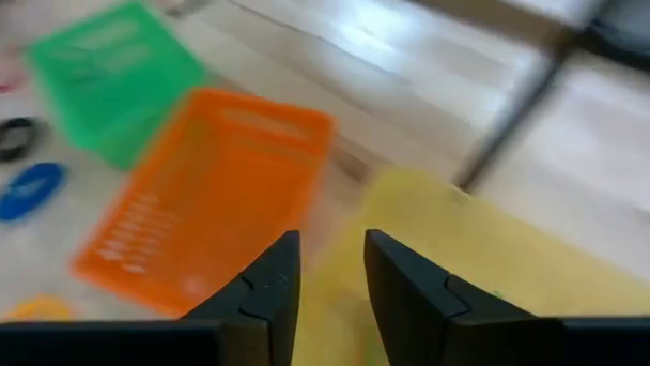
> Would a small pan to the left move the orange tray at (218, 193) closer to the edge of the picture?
no
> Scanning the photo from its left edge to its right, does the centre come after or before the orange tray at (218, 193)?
after
